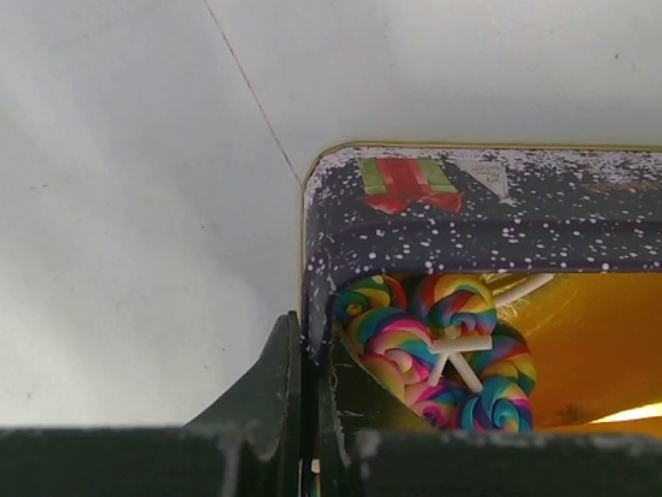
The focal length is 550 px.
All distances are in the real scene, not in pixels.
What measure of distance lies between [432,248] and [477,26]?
5.6 centimetres

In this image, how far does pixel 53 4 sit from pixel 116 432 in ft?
0.364

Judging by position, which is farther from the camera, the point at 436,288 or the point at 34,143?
the point at 436,288

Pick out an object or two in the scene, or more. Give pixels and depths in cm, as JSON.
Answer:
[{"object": "tin", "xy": [542, 204], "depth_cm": 10.8}]

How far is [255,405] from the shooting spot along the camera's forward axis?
0.083m

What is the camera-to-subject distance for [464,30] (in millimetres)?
122

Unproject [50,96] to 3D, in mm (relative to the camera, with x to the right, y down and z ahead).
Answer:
(-64, -35, 124)

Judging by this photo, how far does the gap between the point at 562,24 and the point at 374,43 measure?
0.136ft

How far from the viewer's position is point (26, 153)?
0.433 ft

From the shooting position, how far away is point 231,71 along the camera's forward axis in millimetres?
124

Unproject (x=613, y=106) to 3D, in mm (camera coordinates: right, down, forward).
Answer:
(67, -34, 133)

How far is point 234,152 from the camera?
13.5 centimetres

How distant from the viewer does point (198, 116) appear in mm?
129

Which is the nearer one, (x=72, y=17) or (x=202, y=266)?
(x=72, y=17)

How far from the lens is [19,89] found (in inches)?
4.85

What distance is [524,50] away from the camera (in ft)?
0.410

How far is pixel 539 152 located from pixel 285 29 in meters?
0.067

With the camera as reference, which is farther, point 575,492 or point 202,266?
point 202,266
